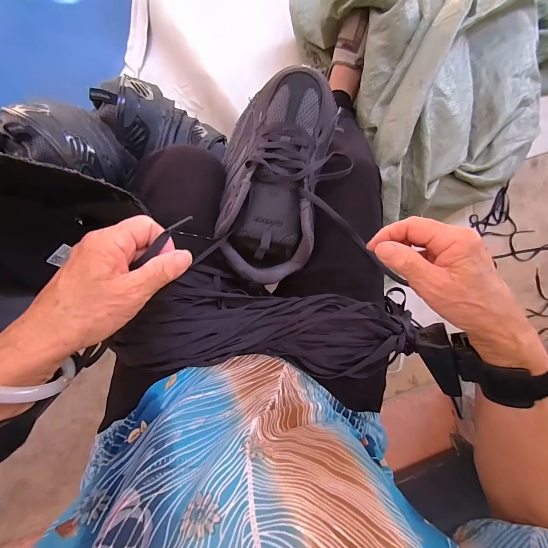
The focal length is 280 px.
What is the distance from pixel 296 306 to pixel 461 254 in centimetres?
17.9

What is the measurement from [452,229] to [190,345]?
0.283m

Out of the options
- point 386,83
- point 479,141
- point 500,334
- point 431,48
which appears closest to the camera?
point 500,334

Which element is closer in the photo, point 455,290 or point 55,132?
point 455,290

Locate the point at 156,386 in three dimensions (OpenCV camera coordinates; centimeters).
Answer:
(-13.3, 12.7, 32.0)

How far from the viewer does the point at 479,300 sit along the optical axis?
0.680ft

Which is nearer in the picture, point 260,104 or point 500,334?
point 500,334

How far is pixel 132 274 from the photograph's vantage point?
0.657 ft

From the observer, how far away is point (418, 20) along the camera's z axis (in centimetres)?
49.5

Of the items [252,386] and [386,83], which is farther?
[386,83]

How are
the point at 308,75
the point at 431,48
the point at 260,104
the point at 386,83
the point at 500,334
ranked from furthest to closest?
1. the point at 386,83
2. the point at 431,48
3. the point at 260,104
4. the point at 308,75
5. the point at 500,334

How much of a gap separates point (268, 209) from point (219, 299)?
12.2 cm

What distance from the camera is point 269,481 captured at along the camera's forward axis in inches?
8.47

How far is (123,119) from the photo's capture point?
0.416 m

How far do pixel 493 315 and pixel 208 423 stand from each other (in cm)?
25.3

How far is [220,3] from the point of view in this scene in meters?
0.684

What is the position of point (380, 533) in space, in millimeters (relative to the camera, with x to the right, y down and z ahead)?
(73, 178, 195)

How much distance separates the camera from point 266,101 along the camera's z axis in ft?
1.081

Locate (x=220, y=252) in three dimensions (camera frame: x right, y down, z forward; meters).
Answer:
(-0.065, -0.026, 0.347)

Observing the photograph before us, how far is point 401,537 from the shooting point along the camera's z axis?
0.198 metres

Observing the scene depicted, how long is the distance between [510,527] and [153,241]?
374 millimetres

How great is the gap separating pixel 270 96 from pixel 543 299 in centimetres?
100.5

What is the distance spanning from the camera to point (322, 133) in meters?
0.338
